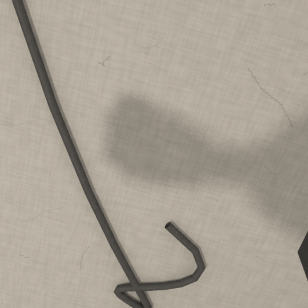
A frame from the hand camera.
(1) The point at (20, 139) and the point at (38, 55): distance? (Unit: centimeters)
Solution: 5.2
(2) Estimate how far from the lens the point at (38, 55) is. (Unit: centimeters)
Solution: 19.1
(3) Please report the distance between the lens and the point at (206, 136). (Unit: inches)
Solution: 8.2
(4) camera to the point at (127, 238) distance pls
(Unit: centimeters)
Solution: 23.6
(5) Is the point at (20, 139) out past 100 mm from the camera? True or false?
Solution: True
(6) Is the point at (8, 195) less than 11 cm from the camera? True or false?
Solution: False
